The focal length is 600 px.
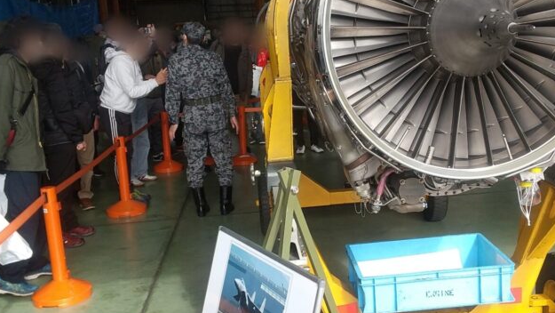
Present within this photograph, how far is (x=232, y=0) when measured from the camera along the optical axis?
30049mm

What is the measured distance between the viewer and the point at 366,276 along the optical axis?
2.61 metres

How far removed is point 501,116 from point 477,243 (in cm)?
81

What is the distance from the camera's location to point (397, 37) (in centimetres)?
235

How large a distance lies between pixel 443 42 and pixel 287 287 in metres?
1.09

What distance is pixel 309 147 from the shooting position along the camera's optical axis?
866cm

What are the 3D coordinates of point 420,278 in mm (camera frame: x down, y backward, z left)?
(502, -2461, -589)

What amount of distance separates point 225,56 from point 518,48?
6.97 metres

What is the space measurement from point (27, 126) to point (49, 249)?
828mm

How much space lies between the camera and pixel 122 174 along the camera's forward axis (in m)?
5.81

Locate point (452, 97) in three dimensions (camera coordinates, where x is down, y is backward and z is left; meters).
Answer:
(-0.24, -2.37, -0.70)

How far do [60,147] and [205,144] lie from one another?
125 centimetres

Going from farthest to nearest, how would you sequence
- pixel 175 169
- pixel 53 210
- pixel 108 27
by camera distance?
pixel 175 169, pixel 108 27, pixel 53 210

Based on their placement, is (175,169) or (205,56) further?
(175,169)

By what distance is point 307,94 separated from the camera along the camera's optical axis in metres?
3.22

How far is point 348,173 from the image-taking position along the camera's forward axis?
2.50 metres

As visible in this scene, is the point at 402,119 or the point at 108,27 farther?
the point at 108,27

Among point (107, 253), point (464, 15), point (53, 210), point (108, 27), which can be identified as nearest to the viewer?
point (464, 15)

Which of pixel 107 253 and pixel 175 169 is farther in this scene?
pixel 175 169

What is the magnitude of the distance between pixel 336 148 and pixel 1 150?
2437mm

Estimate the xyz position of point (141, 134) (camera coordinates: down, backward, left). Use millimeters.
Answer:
(-246, -6902, 1506)

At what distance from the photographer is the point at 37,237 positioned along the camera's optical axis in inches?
177

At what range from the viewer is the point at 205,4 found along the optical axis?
2877 cm
